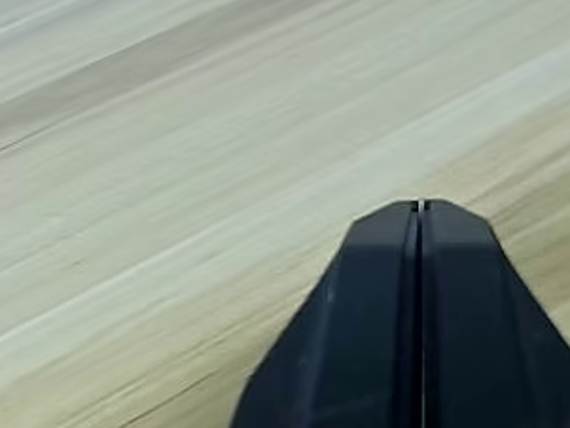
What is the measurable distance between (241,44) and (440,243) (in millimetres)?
210

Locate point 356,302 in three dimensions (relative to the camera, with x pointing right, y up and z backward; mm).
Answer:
(9, -10, -69)

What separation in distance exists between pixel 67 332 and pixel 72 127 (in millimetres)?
94

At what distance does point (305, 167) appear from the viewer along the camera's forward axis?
0.215 metres

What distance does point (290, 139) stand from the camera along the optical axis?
8.78 inches

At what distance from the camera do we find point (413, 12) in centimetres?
24.4

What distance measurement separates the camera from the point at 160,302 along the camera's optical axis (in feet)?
0.667

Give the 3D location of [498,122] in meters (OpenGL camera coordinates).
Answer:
(0.079, 0.034, -0.201)

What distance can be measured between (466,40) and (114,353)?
0.173 m

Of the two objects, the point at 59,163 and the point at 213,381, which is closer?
the point at 213,381

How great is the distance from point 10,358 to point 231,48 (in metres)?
0.144

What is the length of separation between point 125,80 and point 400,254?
0.221 m

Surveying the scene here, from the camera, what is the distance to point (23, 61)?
297 mm

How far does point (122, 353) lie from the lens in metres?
0.197

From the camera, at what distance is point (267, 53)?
0.253 meters

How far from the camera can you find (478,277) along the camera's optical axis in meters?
0.067

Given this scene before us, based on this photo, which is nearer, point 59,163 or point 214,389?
point 214,389

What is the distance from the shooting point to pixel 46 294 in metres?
0.218

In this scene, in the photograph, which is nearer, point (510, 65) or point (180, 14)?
point (510, 65)

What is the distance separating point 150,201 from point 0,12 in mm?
176

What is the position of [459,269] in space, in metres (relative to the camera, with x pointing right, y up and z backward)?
(0.021, -0.007, -0.069)
